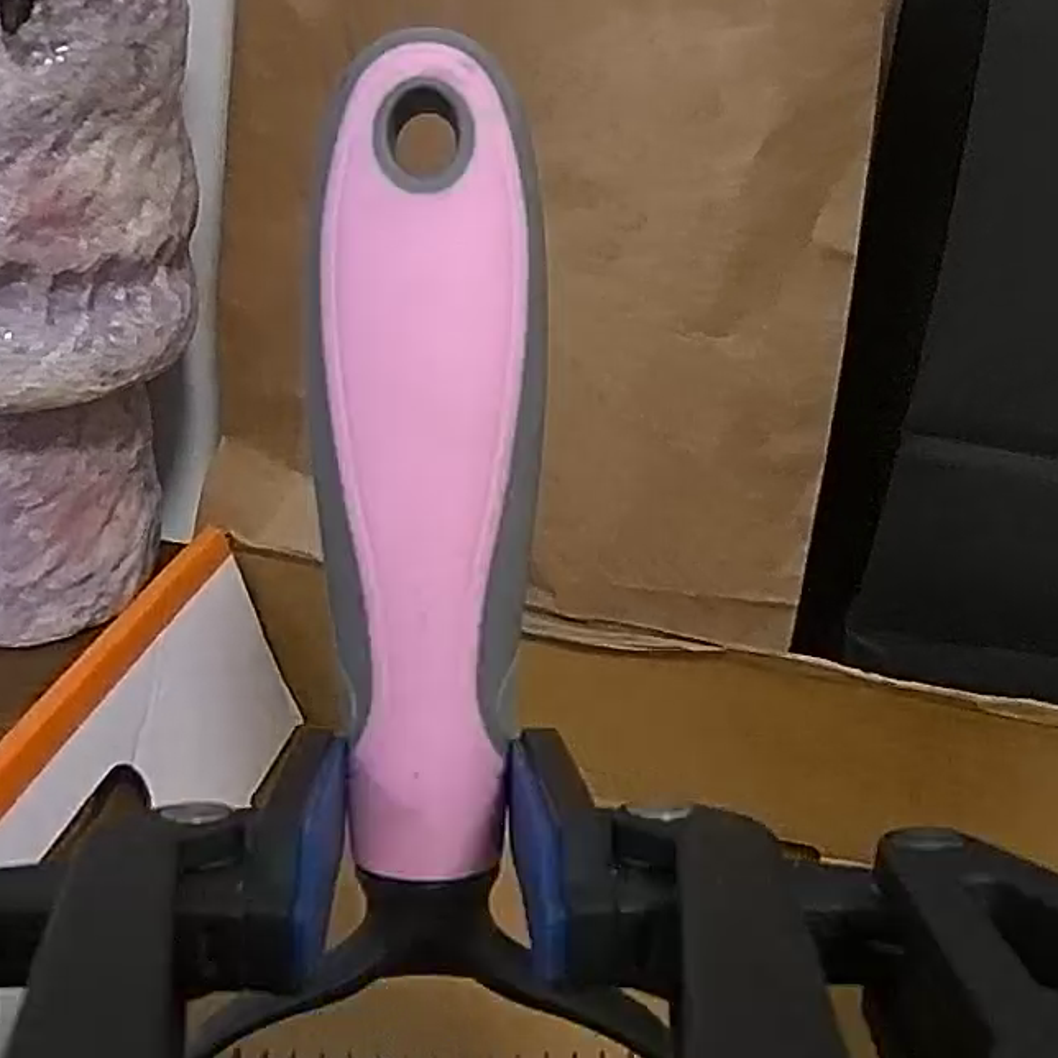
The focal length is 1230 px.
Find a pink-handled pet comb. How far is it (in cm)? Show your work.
Pixel: (432, 266)
Opposite edges: (416, 881), (432, 33)
Span in pixels = √((432 - 416)² + (881 - 33)²) = 848 px
Actual span ≈ 10.1 cm
Depth = focal length · actual span / span in pixels = 1230 · 10.1 / 848 = 14.6 cm
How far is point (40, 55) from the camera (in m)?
0.306
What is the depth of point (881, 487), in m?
0.327
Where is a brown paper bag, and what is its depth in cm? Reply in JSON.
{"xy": [687, 45], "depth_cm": 33.0}
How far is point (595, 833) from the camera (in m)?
0.111
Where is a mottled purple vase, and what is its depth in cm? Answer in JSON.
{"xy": [4, 193], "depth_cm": 31.5}
